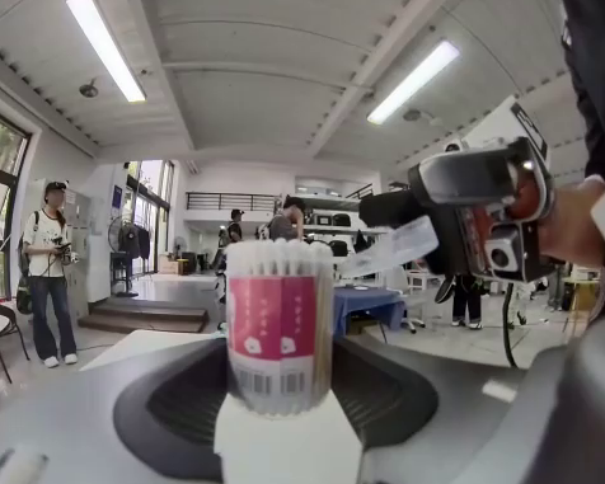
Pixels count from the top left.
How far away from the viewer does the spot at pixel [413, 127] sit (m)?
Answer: 2.455
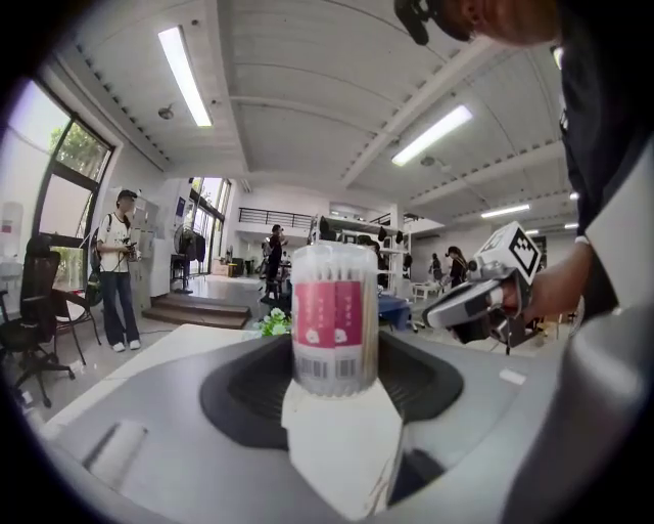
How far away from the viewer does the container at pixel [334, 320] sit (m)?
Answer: 0.075
